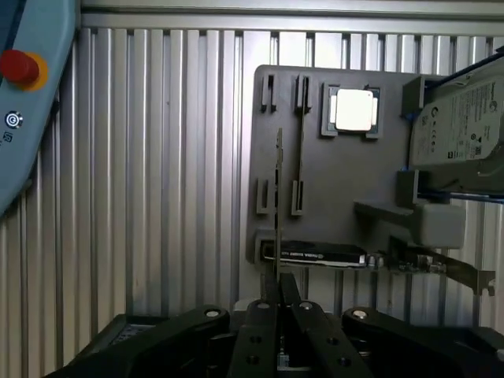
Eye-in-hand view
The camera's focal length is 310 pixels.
The square silver processor chip: how wide? Answer in centimetres.

The breadth of the square silver processor chip is about 4.9 cm.

